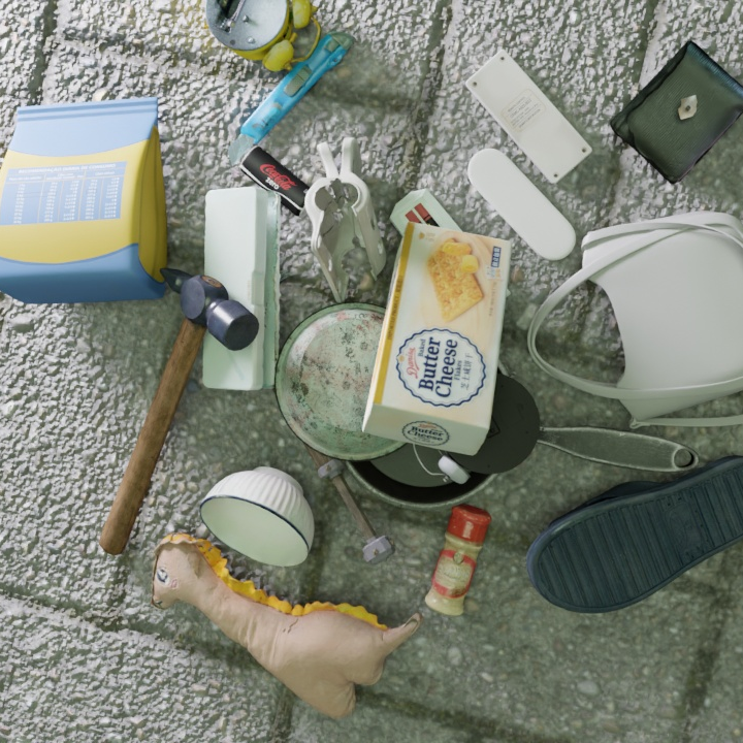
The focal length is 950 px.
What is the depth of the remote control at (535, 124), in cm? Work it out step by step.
Edges: (483, 65), (574, 168)
Real span parallel to the image plane ≈ 13.6 cm
Apparent span = √((574 − 483)² + (168 − 65)²) = 137 px
Depth = focal length × real span / apparent span = 950 × 13.6 / 137 = 94.3 cm
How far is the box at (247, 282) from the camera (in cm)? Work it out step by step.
Edges: (243, 187), (239, 391)
Real span parallel to the image plane ≈ 20.0 cm
Apparent span = √((243 − 239)² + (391 − 187)²) = 204 px
Depth = focal length × real span / apparent span = 950 × 20.0 / 204 = 93.1 cm
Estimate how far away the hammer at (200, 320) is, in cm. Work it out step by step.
Edges: (184, 272), (117, 554)
Real span parallel to the image plane ≈ 29.3 cm
Apparent span = √((184 − 117)² + (554 − 272)²) = 290 px
Depth = focal length × real span / apparent span = 950 × 29.3 / 290 = 96.0 cm
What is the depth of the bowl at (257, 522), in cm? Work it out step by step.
Edges: (199, 514), (312, 514)
Real span parallel to the image plane ≈ 11.4 cm
Apparent span = 312 − 199 = 113 px
Depth = focal length × real span / apparent span = 950 × 11.4 / 113 = 95.8 cm
